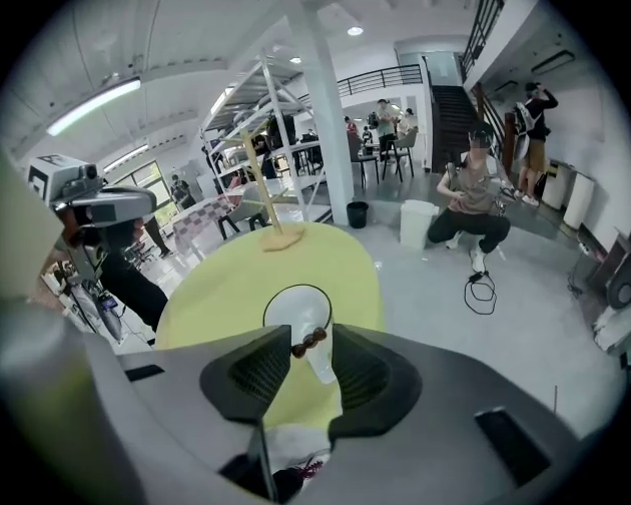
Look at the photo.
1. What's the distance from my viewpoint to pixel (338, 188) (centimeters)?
163.5 cm
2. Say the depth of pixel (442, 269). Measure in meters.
1.061 m
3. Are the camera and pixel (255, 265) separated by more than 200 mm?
yes
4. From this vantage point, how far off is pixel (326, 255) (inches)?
14.7 in
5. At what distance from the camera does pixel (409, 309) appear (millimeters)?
929 mm
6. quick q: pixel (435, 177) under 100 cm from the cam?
no
